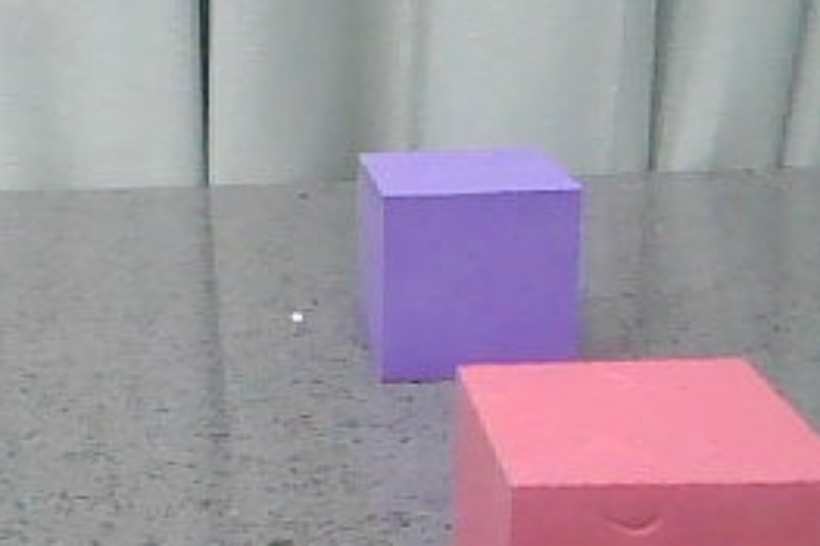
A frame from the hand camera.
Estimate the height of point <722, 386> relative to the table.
6 cm
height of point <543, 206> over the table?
5 cm
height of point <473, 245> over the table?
4 cm
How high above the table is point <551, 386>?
6 cm
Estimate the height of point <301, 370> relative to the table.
0 cm
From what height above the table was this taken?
17 cm
